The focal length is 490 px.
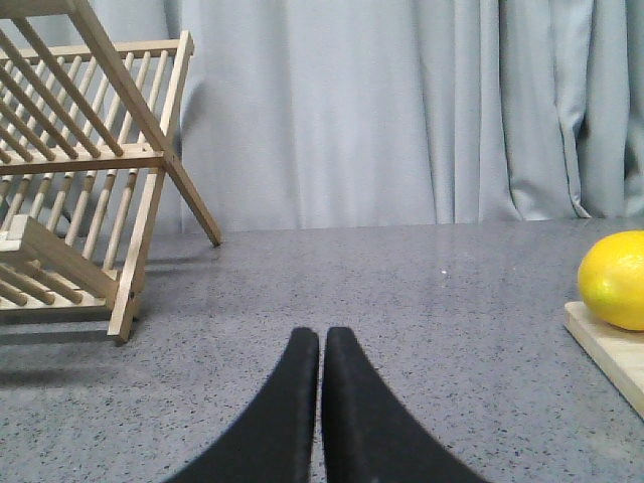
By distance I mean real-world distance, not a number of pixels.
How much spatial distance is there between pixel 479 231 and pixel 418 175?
0.378ft

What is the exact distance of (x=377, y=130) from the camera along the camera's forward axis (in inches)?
27.04

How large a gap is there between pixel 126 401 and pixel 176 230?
17.23 inches

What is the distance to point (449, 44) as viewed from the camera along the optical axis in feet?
2.147

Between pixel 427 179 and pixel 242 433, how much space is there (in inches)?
25.96

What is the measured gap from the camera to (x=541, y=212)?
2.303ft

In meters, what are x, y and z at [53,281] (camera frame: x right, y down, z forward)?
(-0.196, 0.044, 0.365)

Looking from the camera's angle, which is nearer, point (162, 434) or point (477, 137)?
point (162, 434)

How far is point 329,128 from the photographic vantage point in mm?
709

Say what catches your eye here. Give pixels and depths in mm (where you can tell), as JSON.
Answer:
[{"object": "wooden dish rack", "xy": [82, 170]}, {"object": "grey speckled counter", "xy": [403, 293], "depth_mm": 473}]

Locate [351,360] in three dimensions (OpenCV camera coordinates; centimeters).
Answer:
(0.6, 2.7, 9.5)

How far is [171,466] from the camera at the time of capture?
26.5 cm

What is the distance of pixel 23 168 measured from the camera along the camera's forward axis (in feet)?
1.610

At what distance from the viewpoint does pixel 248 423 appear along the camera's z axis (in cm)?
7.5

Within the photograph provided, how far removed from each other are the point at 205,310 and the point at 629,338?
1.107 ft

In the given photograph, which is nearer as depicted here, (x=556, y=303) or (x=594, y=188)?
(x=556, y=303)

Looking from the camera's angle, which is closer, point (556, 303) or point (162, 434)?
point (162, 434)

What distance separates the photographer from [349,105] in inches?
27.22
